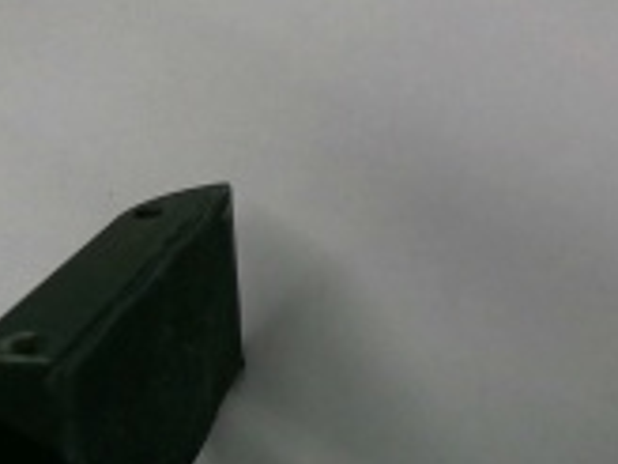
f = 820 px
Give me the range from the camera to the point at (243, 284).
Around 10.9cm.
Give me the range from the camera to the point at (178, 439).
Around 8.2cm.
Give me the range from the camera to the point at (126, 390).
Around 7.1cm.
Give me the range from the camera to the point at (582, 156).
Around 10.9cm.
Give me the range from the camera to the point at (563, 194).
Around 10.8cm.
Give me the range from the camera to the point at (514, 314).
Around 10.2cm.
